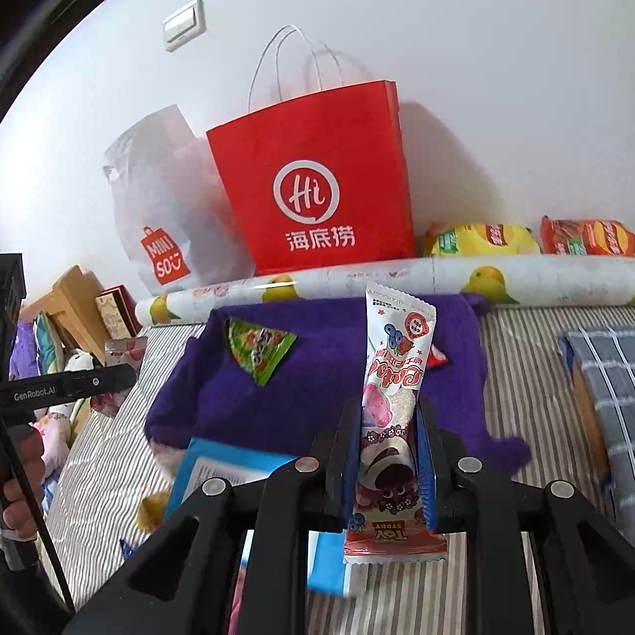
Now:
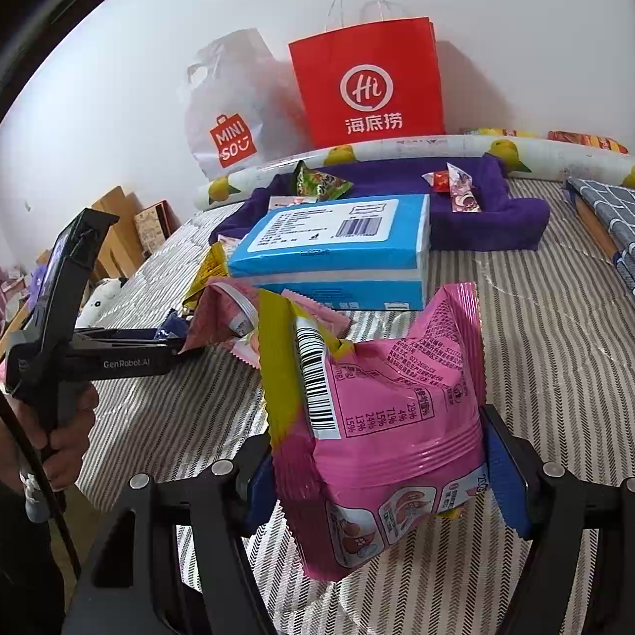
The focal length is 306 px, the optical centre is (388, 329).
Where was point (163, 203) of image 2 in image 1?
[120, 288]
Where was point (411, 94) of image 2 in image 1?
[363, 200]
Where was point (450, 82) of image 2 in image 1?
[420, 161]
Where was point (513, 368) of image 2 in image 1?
out of view
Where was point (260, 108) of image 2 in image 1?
[185, 221]
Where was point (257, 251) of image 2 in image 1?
hidden
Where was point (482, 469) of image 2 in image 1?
on the gripper
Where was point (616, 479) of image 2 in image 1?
out of view
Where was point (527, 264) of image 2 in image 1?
hidden
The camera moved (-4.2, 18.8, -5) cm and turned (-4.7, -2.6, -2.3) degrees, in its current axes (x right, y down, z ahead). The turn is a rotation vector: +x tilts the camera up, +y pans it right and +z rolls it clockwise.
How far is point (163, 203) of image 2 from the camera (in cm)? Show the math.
Same point in image 1: (120, 288)
Lens distortion: too large to triangulate
Estimated depth: about 68.1 cm
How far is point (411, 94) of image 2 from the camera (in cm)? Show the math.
Same point in image 1: (363, 200)
Lens distortion: too large to triangulate
Estimated depth: about 36.9 cm
